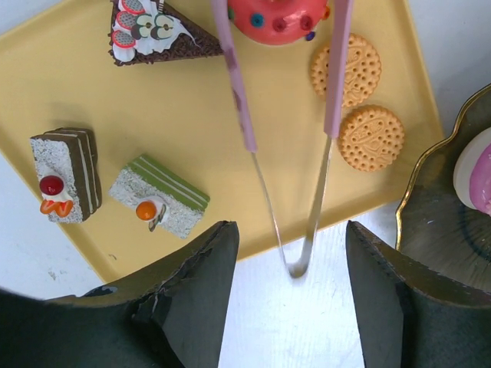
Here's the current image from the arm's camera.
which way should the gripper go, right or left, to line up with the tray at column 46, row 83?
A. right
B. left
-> B
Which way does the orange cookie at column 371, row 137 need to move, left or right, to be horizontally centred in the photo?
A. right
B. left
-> B
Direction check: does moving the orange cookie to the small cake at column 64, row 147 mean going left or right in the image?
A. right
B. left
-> B
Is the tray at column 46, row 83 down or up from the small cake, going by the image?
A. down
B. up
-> B
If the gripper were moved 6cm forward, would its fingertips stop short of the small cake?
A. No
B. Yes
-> B
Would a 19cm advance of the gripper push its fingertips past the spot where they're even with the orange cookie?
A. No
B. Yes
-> B
